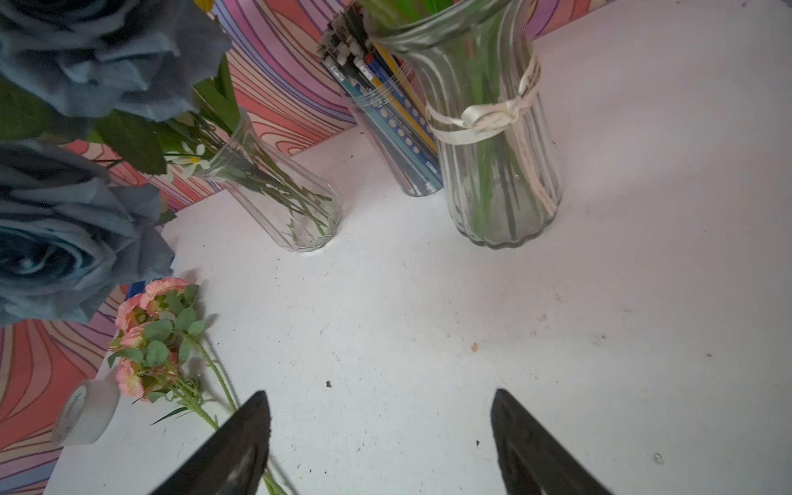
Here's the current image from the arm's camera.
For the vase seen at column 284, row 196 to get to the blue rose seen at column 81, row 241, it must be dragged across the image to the left.
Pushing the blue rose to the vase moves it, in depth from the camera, farther
